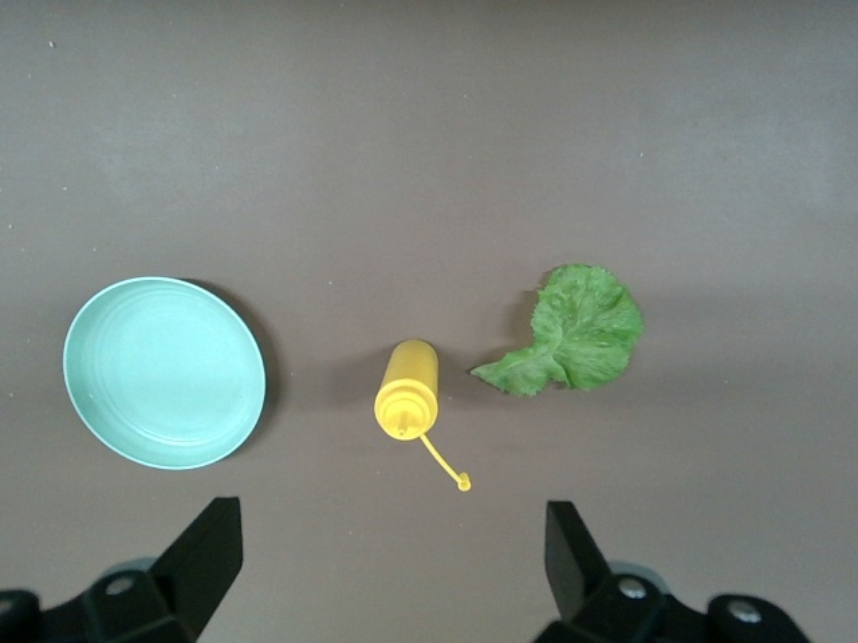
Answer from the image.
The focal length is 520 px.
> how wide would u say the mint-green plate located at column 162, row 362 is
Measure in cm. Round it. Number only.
20
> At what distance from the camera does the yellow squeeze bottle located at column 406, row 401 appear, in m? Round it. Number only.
0.37
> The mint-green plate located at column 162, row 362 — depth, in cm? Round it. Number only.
52
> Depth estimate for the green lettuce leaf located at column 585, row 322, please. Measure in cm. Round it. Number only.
50
